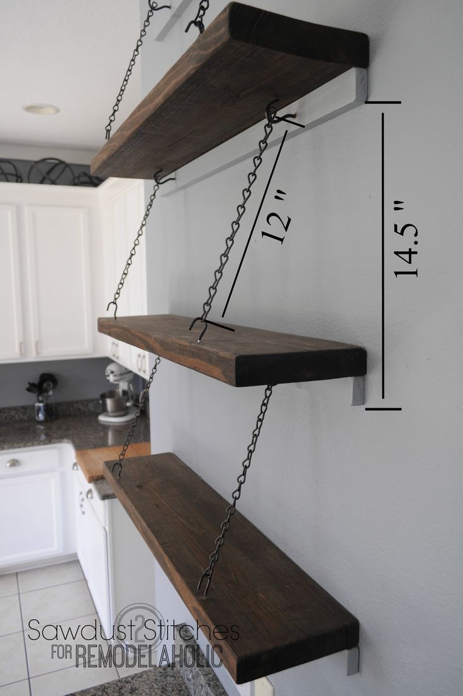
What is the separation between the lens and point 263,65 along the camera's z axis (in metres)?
0.67

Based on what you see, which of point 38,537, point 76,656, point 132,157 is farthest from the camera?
point 38,537

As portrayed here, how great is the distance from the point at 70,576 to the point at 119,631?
1167mm

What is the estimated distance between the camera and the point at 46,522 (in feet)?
10.6

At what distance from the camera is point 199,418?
4.32ft

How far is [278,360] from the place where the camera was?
2.16ft

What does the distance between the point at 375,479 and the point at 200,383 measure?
2.11 ft

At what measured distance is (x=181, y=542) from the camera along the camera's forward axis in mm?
949

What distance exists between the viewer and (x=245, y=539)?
99 cm

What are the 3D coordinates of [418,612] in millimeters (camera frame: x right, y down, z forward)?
(223, 316, 648)

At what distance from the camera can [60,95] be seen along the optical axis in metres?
2.57

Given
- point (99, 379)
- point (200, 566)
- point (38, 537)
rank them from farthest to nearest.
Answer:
1. point (99, 379)
2. point (38, 537)
3. point (200, 566)

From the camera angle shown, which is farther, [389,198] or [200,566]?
[200,566]

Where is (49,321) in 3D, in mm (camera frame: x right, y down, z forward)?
(-1143, -164, 3406)

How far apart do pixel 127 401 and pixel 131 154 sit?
2692 mm

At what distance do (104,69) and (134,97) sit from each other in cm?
37

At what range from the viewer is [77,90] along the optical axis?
2.52m

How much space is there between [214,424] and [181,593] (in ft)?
1.47

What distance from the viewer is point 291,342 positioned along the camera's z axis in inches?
30.1

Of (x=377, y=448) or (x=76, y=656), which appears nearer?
(x=377, y=448)

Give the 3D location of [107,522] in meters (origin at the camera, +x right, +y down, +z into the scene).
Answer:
(-0.57, 0.80, 2.48)

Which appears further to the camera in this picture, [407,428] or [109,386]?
[109,386]

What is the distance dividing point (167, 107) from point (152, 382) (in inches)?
40.1
